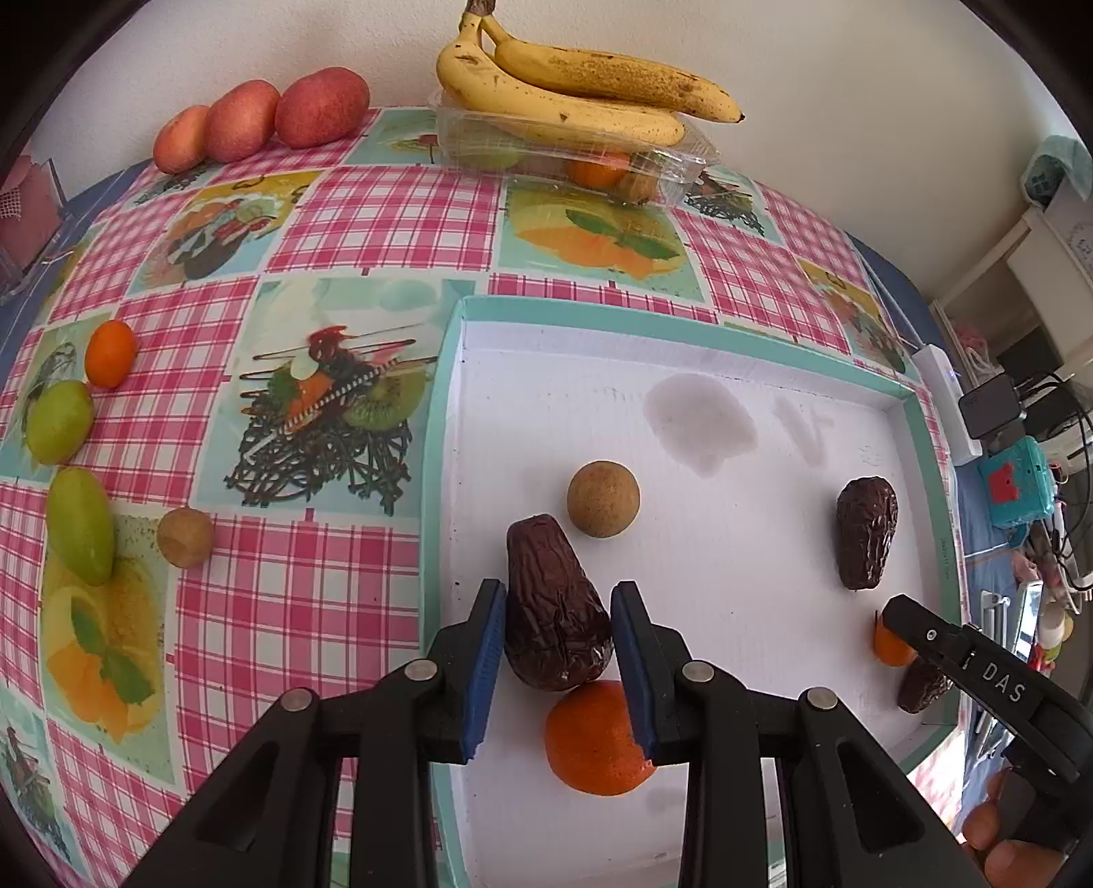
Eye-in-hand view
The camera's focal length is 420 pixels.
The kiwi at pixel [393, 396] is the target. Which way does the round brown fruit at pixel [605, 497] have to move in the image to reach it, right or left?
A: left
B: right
A
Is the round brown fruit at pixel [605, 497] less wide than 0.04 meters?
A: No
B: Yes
B
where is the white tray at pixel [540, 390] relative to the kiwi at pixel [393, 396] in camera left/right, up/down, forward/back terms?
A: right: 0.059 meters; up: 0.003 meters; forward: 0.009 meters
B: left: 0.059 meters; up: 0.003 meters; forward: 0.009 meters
A
